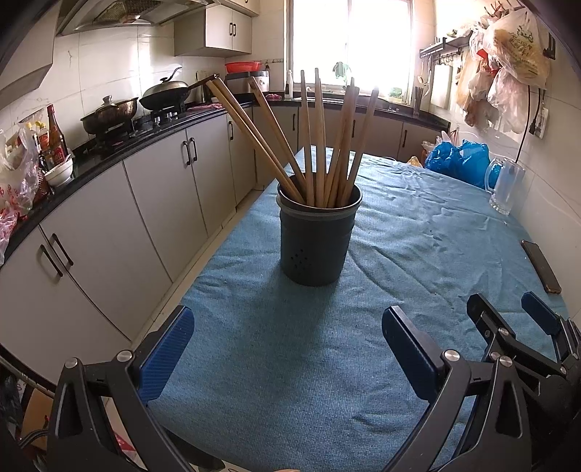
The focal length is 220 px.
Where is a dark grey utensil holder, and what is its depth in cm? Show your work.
Position in the image: (316, 240)
Edge pixels: (280, 235), (350, 236)
Size in the image = √((350 - 280)² + (236 - 235)²) = 70 px
Physical size ≈ 7.0 cm
Distance = focal length × physical size / size in the image = 220 × 7.0 / 70 = 22.0 cm
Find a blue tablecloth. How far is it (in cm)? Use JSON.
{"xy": [291, 345], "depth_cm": 19.0}
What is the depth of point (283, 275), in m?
0.255
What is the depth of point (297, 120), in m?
1.431
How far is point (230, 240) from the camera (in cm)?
29.9
